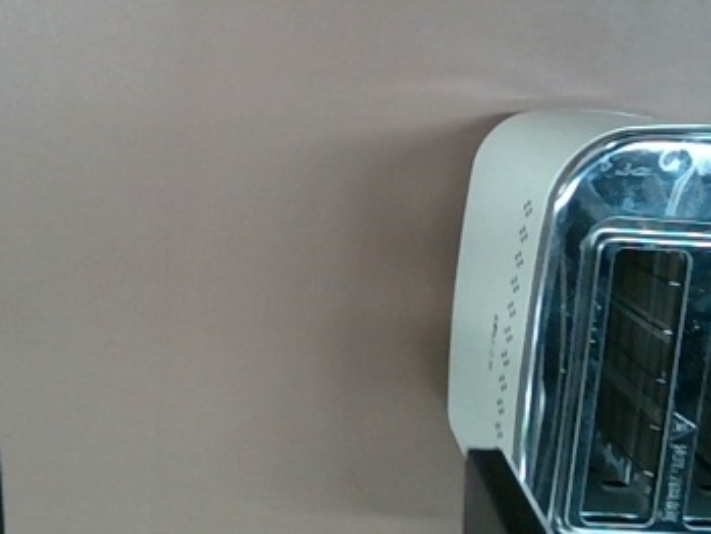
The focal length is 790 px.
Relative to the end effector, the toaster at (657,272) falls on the right.
